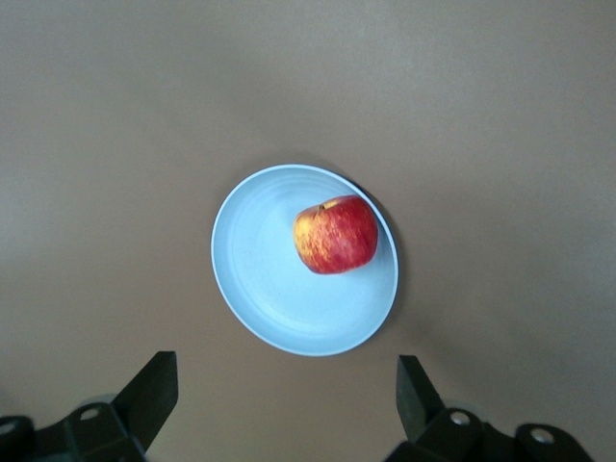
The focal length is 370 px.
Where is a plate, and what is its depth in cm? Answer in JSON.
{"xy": [269, 290], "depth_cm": 41.2}
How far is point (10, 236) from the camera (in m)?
0.562
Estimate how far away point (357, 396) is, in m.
0.415
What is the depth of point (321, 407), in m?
0.435
